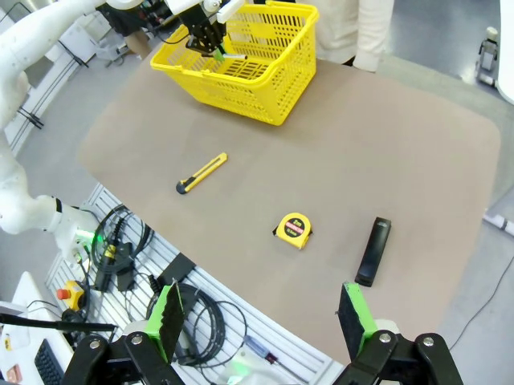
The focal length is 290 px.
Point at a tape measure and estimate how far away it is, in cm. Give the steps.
Location: (295, 228)
Edge pixels: (287, 242), (302, 214)
Span in pixels = sqrt((302 - 287)**2 + (242 - 214)**2) = 32 px
Physical span ~ 5.8 cm
Depth = focal length * physical span / span in pixels = 290 * 5.8 / 32 = 52.6 cm
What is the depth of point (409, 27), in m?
1.80
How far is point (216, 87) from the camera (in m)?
0.59
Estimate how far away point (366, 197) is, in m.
0.53
